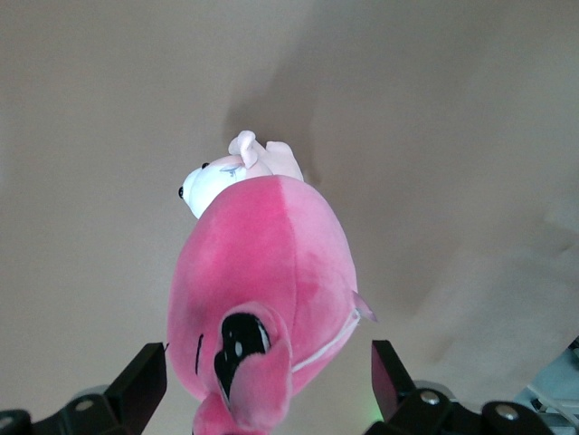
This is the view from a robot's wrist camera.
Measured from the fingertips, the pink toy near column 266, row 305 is 1.4 inches away.
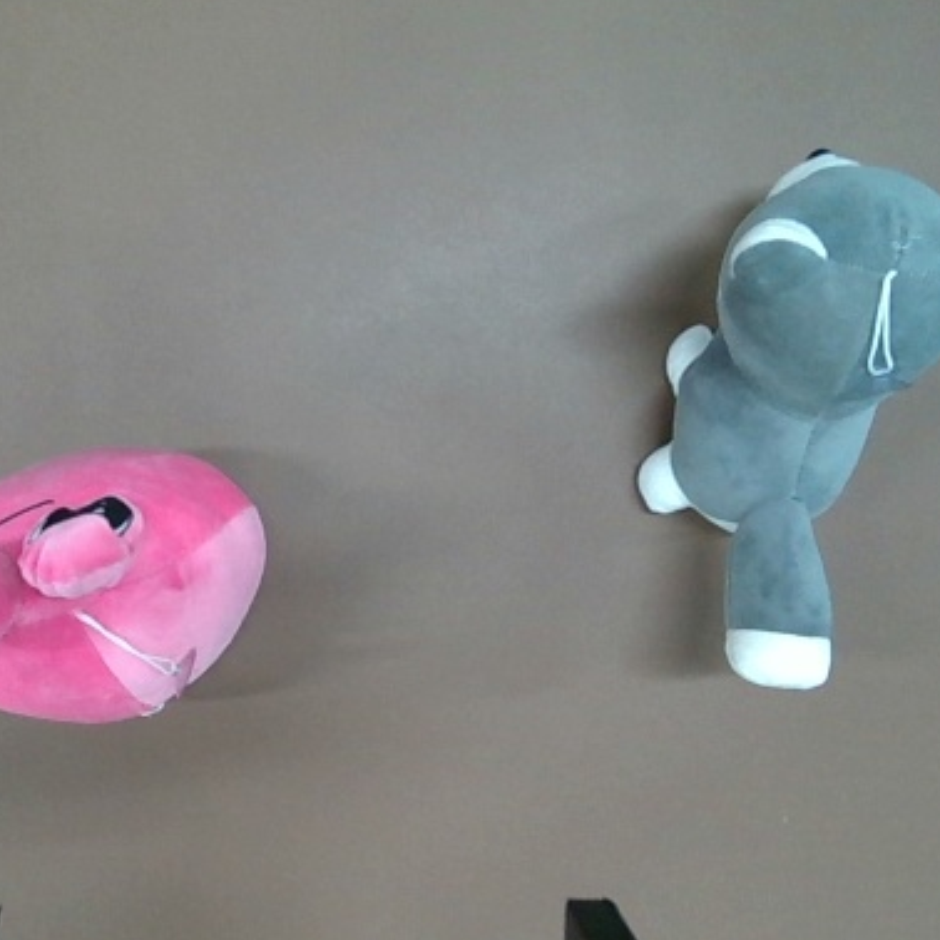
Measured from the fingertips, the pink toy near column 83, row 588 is 10.8 inches away.
